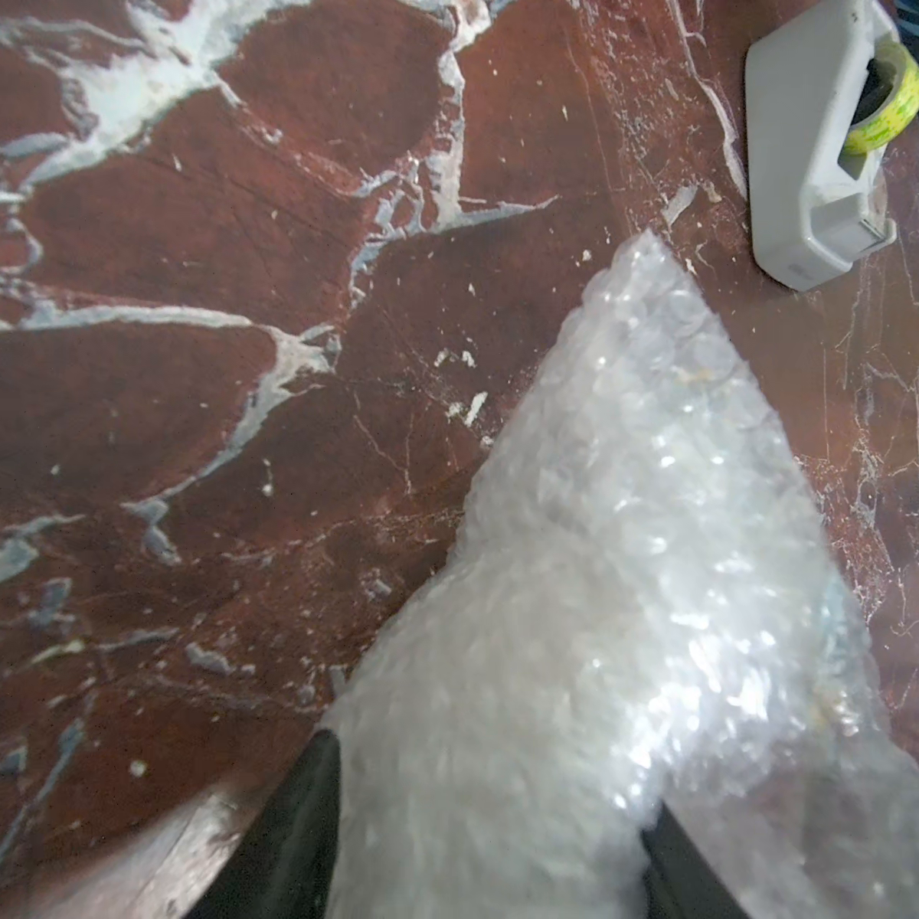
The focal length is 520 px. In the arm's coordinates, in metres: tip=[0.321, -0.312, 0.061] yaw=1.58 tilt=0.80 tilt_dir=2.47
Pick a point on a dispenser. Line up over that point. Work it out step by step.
Dispenser: at (815, 159)
Spot straight below the gripper: (360, 684)
Error right in the picture ≈ 0.204 m
Error up in the picture ≈ 0.194 m
Picture right, in the arm's axes = (cos(yaw), sin(yaw)) = (cos(1.58), sin(1.58)) = (-0.009, 1.000)
Picture up, in the arm's axes = (-sin(yaw), cos(yaw)) = (-1.000, -0.009)
Move = error right · picture right + error up · picture up = 0.204 · (-0.009, 1.000) + 0.194 · (-1.000, -0.009) = (-0.196, 0.202) m
New position = tip + move = (0.321, -0.312) + (-0.196, 0.202) = (0.125, -0.110) m
Length of the move = √((-0.196)² + 0.202²) = 0.281 m
Lined up already (within 0.02 m)? 0.281 ≥ 0.02, so no
